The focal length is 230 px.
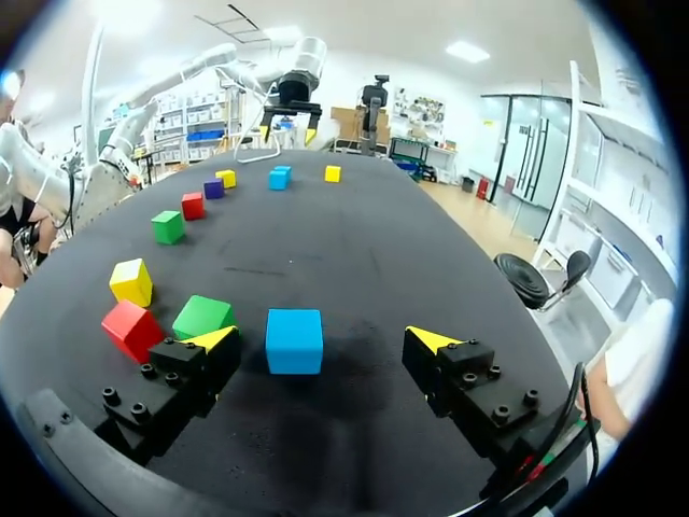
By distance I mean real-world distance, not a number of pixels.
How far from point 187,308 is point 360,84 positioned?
4.850 metres

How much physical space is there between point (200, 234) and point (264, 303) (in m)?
0.145

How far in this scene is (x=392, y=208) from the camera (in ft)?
1.228

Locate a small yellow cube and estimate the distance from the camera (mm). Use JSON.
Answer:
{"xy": [332, 173], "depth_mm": 475}

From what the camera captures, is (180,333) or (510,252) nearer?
(180,333)

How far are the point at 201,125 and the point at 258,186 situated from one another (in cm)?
493.4

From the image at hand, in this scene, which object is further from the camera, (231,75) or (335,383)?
(231,75)

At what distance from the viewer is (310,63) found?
428 millimetres

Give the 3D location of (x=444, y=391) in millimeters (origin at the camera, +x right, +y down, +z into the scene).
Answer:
(40, 50, 61)

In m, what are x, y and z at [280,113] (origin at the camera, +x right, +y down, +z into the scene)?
(-0.114, -0.316, 0.449)

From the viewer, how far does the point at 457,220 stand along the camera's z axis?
2.520m

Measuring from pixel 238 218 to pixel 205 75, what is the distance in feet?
17.221

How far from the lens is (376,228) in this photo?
11.79 inches

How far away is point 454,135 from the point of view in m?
3.955

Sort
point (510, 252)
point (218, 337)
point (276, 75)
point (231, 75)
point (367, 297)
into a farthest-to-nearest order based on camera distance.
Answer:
point (510, 252) → point (231, 75) → point (276, 75) → point (367, 297) → point (218, 337)

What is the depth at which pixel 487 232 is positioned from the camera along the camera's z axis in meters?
2.327

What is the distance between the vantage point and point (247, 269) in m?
0.201

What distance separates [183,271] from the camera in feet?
0.606
